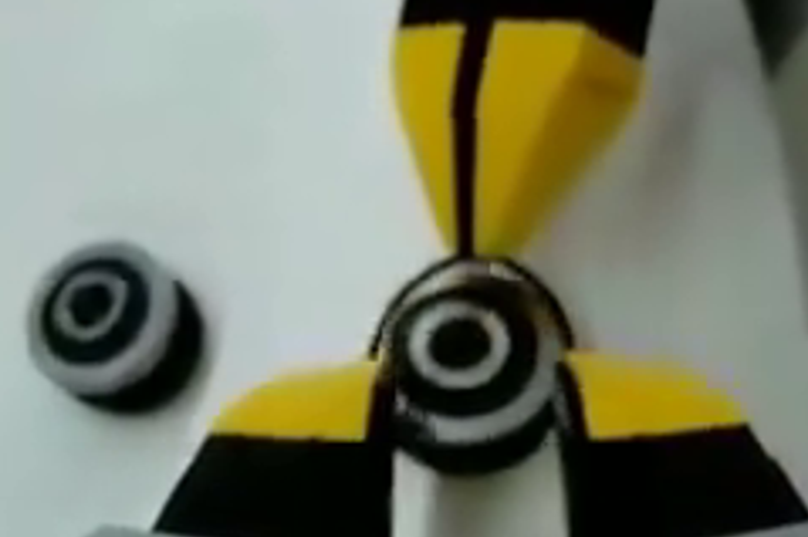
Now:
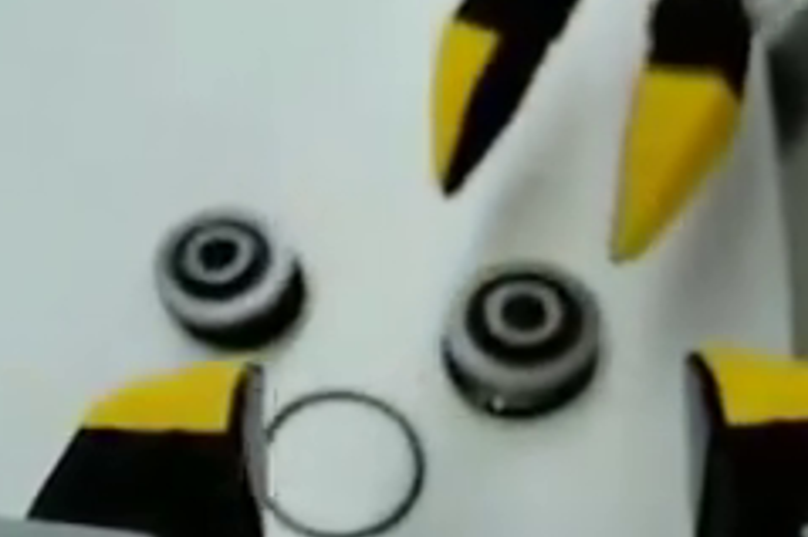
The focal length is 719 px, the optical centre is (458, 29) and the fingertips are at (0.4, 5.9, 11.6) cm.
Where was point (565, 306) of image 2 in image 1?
[512, 327]
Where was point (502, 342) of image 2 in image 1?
[438, 386]
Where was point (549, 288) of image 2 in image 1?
[487, 306]
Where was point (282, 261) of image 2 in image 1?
[162, 304]
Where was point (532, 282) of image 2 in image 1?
[464, 300]
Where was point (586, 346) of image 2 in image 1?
[545, 372]
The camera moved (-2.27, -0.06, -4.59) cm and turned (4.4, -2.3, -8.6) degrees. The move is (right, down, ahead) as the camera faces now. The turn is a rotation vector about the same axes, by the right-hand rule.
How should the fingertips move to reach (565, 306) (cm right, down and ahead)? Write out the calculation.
In image 1: (512, 327)
Lens distortion: large, but it has little effect on this depth
Corrected for the turn = (512, 327) rotated by (-4.4, 2.3, 8.6) degrees = (492, 402)
Disparity in y = 402 − 306 = 96 px
Pixels from centre = 402 − 29 = 373 px
Depth = (focal length × move down − pixels from centre × move ahead) / disparity = (719 × (-0.06) − 373 × (-4.59)) / 96 = (-43.14 − (-1712.07)) / 96 = 1668.93 / 96 = 17.4 cm
Right of the camera ≈ 2.7 cm
Down from the camera ≈ 7.1 cm
Offset = (right, down, depth) − fingertips = (2.7, 7.1, 17.4) − (0.4, 5.9, 11.6) = (2.3, 1.2, 5.8) cm
Between the fingers? no
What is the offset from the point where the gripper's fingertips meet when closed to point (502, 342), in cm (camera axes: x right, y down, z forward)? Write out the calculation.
In image 1: (438, 386)
Lens distortion: large, but it has little effect on this depth
Corrected for the turn = (438, 386) rotated by (-4.4, 2.3, 8.6) degrees = (407, 452)
Disparity in y = 452 − 342 = 110 px
Pixels from centre = 452 − 29 = 423 px
Depth = (focal length × move down − pixels from centre × move ahead) / disparity = (719 × (-0.06) − 423 × (-4.59)) / 110 = (-43.14 − (-1941.57)) / 110 = 1898.43 / 110 = 17.3 cm
Right of the camera ≈ 1.1 cm
Down from the camera ≈ 8.1 cm
Offset = (right, down, depth) − fingertips = (1.1, 8.1, 17.3) − (0.4, 5.9, 11.6) = (0.7, 2.2, 5.7) cm
Between the fingers? no
